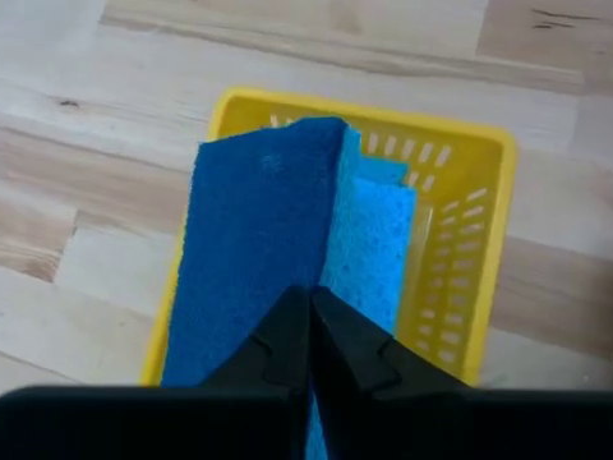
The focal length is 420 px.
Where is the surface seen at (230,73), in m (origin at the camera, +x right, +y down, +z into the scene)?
(-0.045, -0.091, 0.239)

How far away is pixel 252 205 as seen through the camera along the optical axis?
0.124m

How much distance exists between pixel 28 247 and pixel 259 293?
0.606ft

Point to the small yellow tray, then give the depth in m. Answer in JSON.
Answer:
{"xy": [471, 203], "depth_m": 0.172}

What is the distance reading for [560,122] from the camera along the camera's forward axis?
227 mm

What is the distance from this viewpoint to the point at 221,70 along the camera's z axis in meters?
0.240

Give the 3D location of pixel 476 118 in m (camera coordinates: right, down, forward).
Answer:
(0.090, -0.059, 0.229)

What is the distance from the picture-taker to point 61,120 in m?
0.239

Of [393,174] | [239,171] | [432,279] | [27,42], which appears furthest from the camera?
[27,42]

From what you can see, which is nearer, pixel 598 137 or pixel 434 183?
pixel 434 183

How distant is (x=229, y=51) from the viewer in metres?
0.242

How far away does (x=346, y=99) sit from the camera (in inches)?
9.22

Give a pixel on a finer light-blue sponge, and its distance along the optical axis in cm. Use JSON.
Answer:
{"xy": [373, 249], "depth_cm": 15.6}

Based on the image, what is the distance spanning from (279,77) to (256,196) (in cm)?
13.8

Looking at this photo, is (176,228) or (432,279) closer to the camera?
(432,279)

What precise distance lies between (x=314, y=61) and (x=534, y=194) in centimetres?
13.7

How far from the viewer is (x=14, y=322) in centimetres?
21.9

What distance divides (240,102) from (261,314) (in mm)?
93

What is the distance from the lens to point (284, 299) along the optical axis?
0.316ft
